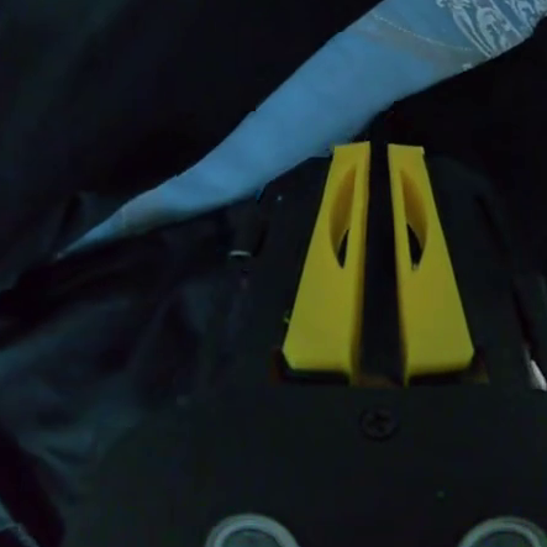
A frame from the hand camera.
What is the depth value of point <227, 105>? Tell me briefly. -> Point <227, 105> has a depth from the camera of 204 mm.
Tell me the distance from the viewpoint to point <396, 26>. Tell me briefly. -> The camera's distance to point <396, 26> comes out to 209 mm.
Point <193, 43> — depth? Tell me briefly. -> The distance from the camera to point <193, 43> is 198 mm.
Distance of point <396, 26> relative to point <78, 229>? Tell me briefly. -> distance from point <78, 229> to point <396, 26> is roughly 268 mm
How far from the camera would you say point <145, 237> is? Tell me briefly. -> The depth of point <145, 237> is 205 mm.
How far back from the lens is point <78, 229>? Answer in a sentence. -> Relative to the camera, point <78, 229> sits at a depth of 201 mm.
